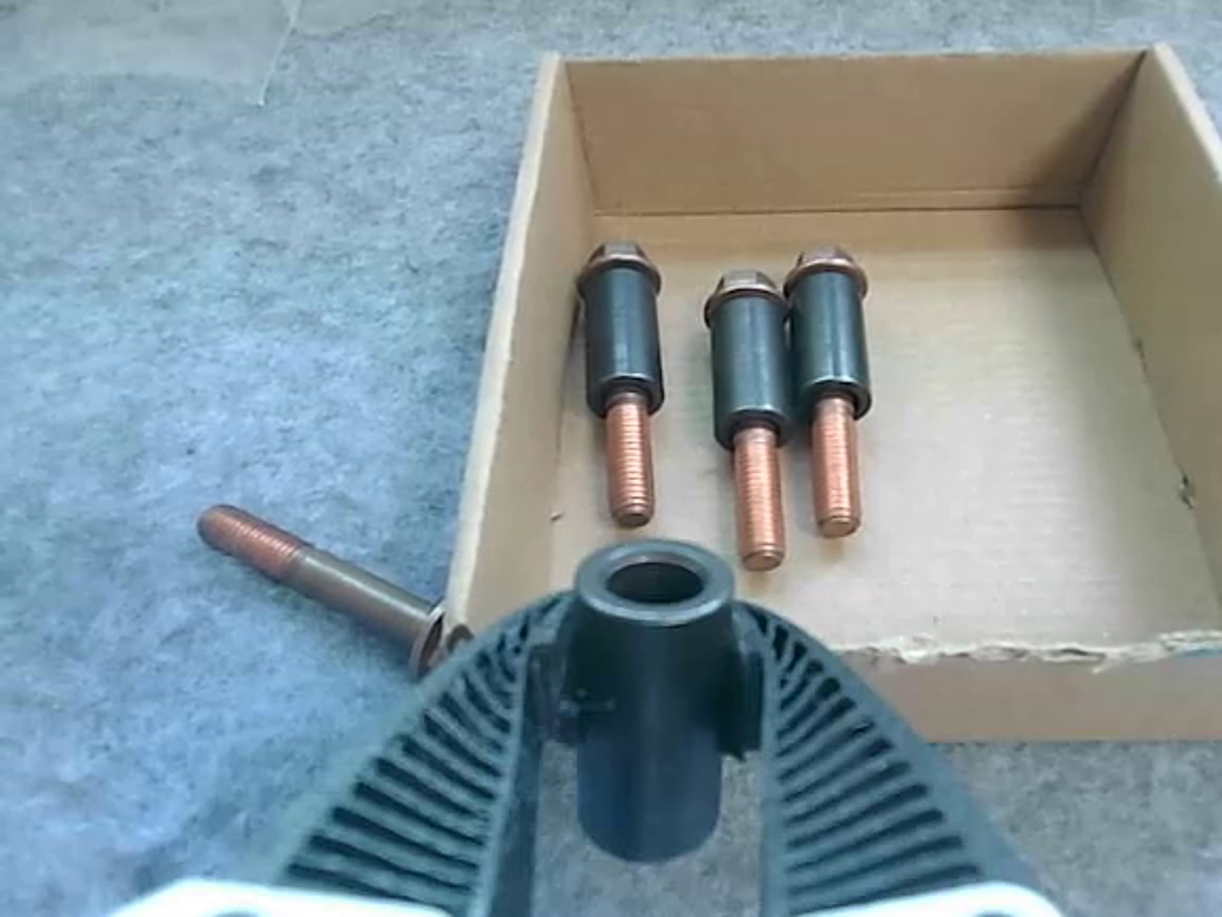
<question>Width across the upright black sleeve, please. Answer in centimeters. Round it. Leave out the unit.</question>
<answer>2</answer>
<question>What distance is the bolt from the camera at? Answer in centimeters. Round it. Leave out the unit.</question>
<answer>20</answer>
<question>Estimate the actual length of the upright black sleeve. Answer in centimeters. Round it. Leave out the unit.</question>
<answer>4</answer>
